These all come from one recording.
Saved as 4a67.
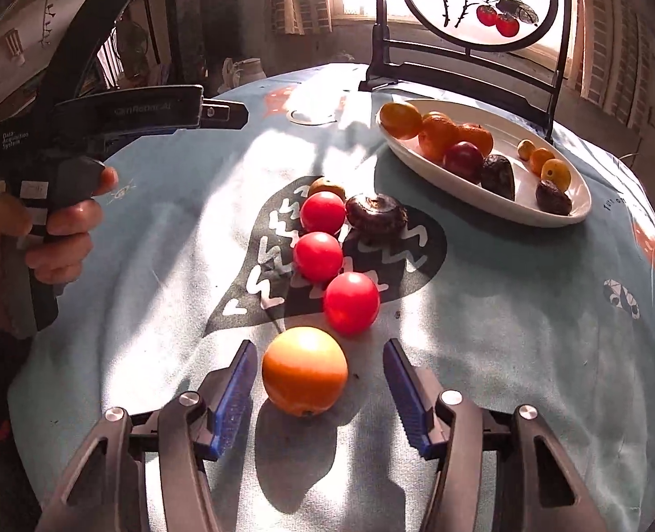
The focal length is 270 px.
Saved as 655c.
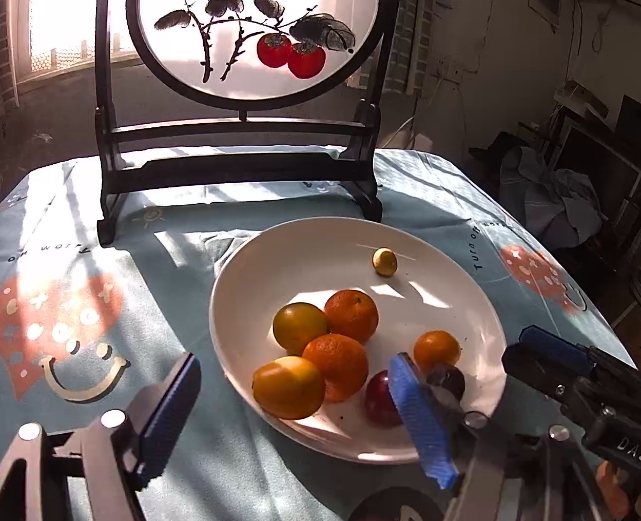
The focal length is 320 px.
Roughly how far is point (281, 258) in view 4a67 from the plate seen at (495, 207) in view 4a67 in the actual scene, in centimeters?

15.9 centimetres

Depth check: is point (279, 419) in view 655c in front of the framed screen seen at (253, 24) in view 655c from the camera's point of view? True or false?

True.

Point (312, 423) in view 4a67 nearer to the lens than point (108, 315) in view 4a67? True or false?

True.

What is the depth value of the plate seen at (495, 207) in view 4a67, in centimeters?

I'd say 17.2 centimetres.

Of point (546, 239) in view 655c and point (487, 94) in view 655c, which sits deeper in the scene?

Point (487, 94) in view 655c is deeper.

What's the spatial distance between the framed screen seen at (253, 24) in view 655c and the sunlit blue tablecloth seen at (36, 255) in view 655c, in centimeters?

~35.9 centimetres

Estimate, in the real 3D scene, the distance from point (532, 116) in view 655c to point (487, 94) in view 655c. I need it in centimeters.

31.9 centimetres or so.

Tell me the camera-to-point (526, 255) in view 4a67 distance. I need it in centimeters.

17.1 centimetres, roughly.

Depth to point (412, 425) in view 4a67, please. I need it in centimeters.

Point (412, 425) in view 4a67 sits about 7.4 centimetres away.

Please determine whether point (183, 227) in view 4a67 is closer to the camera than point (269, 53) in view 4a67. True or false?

True.

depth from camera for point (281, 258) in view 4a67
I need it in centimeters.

That's 18.0 centimetres.

